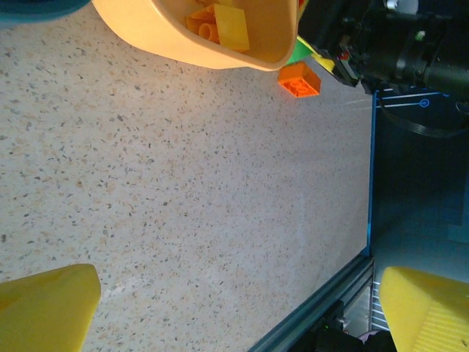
What side-to-side motion aligns the claw with the orange tub at [168, 37]?
(a) right 40mm (b) left 40mm
(b) left 40mm

How far should the hand move laterally to line up with the loose red-orange brick at [299, 79]?
(a) left 70mm (b) right 70mm
(b) right 70mm

How far forward along the approach axis does the orange tub at [168, 37] sit relative to the gripper's fingertips?
(a) 168mm (b) 108mm
(b) 108mm

If the hand keeps moving straight where it points, how far until the fingertips are level with the loose red-orange brick at [299, 79]?
(a) 125mm (b) 83mm (c) 189mm (d) 284mm
(d) 284mm

